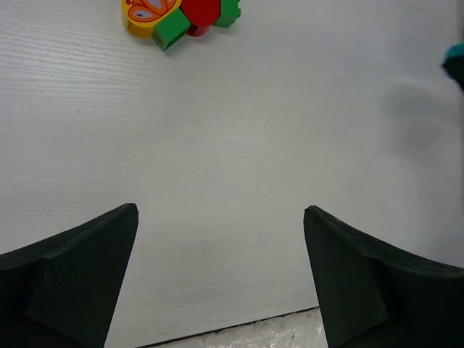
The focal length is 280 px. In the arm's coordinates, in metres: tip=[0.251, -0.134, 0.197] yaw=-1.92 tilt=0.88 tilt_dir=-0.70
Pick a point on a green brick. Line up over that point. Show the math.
Green brick: pixel (175, 25)
Going straight down, the gripper lands at: (161, 182)
Offset right in the image ≈ 0.009 m
Offset up in the image ≈ 0.157 m
Image right, in the arm's axes = (cos(yaw), sin(yaw)) = (cos(-1.92), sin(-1.92)) = (-0.342, -0.940)
Image up, in the arm's axes = (-sin(yaw), cos(yaw)) = (0.940, -0.342)
Move = offset right × image right + offset up × image up = 0.009 × (-0.342, -0.940) + 0.157 × (0.940, -0.342) = (0.145, -0.062) m
New position = tip + move = (0.251, -0.134) + (0.145, -0.062) = (0.396, -0.196) m
Length of the move = √(0.145² + (-0.062)²) = 0.158 m
Lined up already (within 0.02 m)? 0.158 ≥ 0.02, so no
